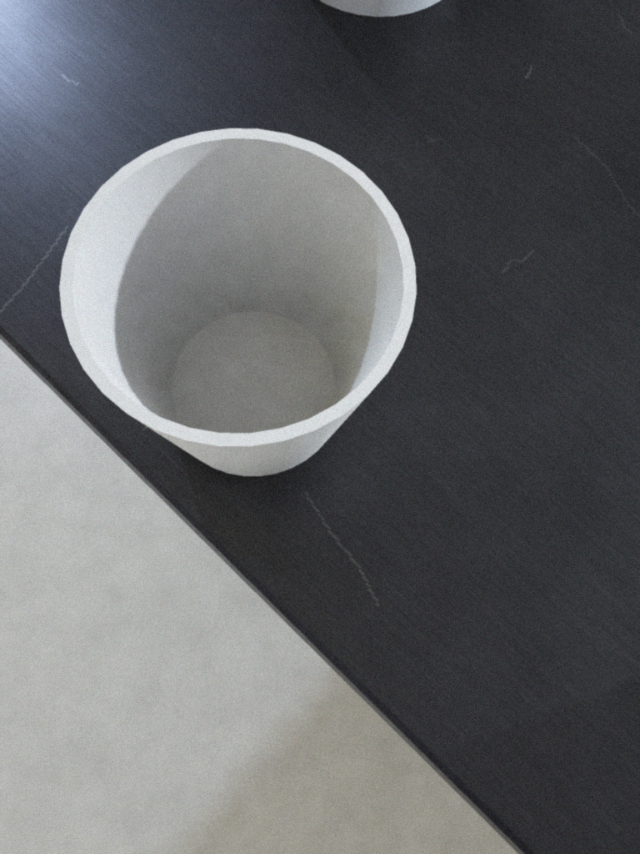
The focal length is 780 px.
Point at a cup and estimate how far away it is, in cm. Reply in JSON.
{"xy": [238, 294], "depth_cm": 25.2}
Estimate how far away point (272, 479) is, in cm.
24.7
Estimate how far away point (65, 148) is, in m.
0.28
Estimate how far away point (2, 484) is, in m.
1.10
